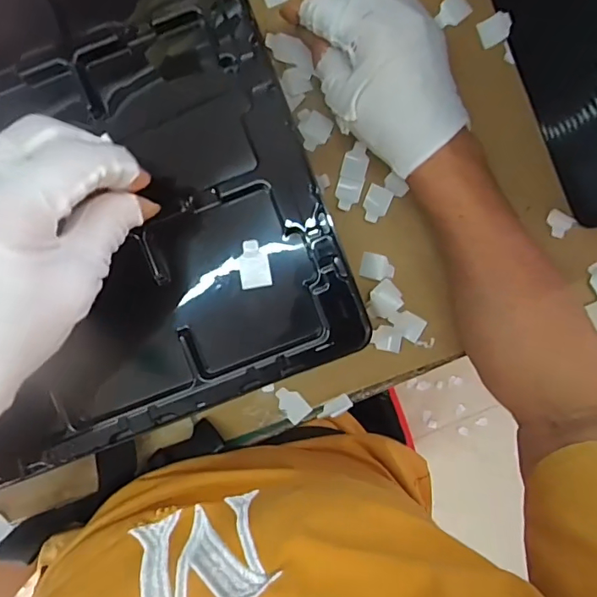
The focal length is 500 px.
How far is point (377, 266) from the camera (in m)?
0.354
